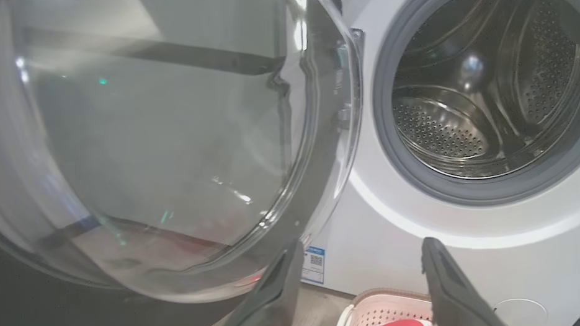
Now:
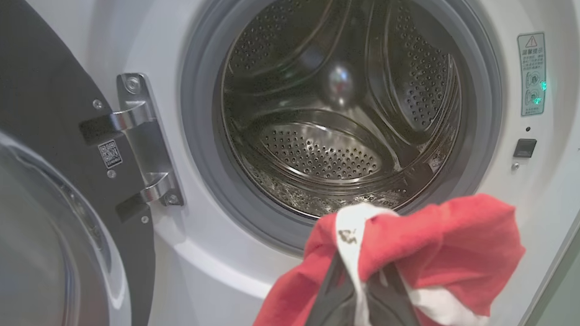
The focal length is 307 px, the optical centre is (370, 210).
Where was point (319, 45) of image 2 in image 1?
[460, 35]
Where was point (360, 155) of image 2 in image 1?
[470, 137]
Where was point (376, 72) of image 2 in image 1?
[504, 65]
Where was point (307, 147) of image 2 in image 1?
[425, 122]
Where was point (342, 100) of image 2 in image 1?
[467, 85]
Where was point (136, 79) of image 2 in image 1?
[358, 33]
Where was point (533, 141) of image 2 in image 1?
out of view
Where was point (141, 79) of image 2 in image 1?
[361, 34]
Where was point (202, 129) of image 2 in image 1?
[388, 76]
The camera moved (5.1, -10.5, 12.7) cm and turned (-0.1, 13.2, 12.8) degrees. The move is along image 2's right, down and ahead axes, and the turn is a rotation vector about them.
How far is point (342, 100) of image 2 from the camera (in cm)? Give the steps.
Same point in image 1: (467, 85)
Lens distortion: small
Corrected for the turn = (467, 85) rotated by (0.1, -13.2, -12.8) degrees = (365, 79)
Parallax in x = 365 - 342 = 23 px
Pixels from centre = 365 - 370 = -5 px
Depth = (focal length · move right - pixels from centre · move ahead) / parallax = (307 · 5.1 - (-5) · 12.7) / 23 = (1565.7 - (-63.5)) / 23 = 1629.2 / 23 = 70.8 cm
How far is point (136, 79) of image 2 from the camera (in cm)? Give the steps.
Same point in image 1: (358, 33)
Lens distortion: too large to triangulate
Estimated depth ≈ 27.6 cm
